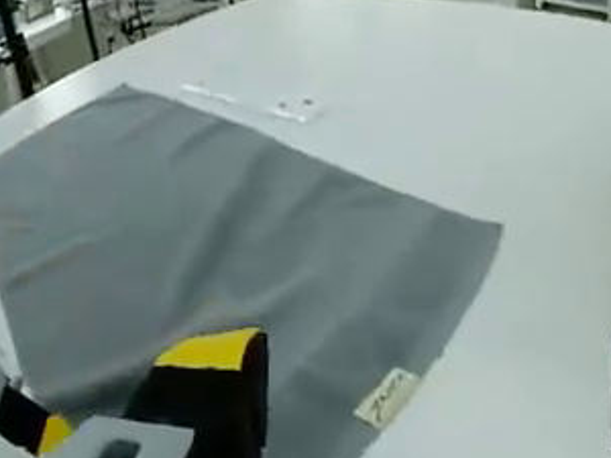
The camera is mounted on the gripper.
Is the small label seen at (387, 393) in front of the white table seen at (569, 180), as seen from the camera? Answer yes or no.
Yes
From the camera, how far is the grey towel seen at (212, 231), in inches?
Approx. 14.7 in
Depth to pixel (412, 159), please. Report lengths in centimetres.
Approx. 39.7 cm
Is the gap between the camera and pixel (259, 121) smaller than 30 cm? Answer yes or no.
No
